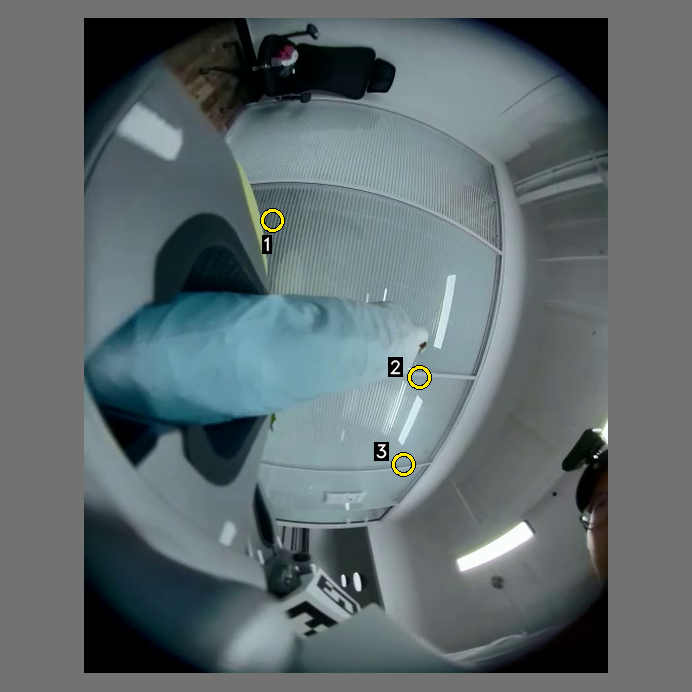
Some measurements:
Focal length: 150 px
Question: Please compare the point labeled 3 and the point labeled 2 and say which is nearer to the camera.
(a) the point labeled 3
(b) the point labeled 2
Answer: (b)

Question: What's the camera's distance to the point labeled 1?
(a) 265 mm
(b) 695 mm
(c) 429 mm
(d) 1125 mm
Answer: (b)

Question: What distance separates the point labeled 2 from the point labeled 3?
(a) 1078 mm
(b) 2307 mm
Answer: (a)

